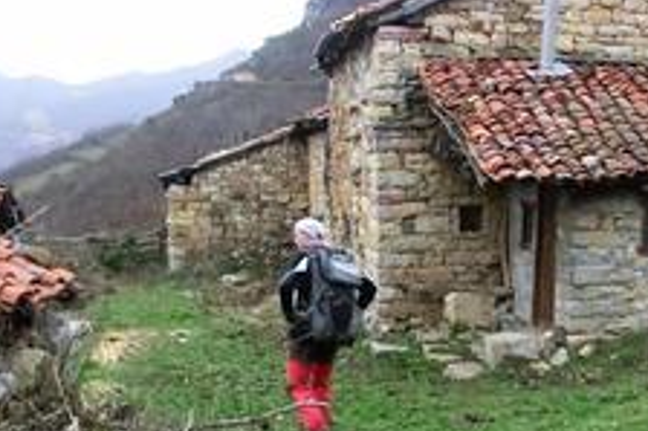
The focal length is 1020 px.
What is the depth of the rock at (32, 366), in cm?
539.3
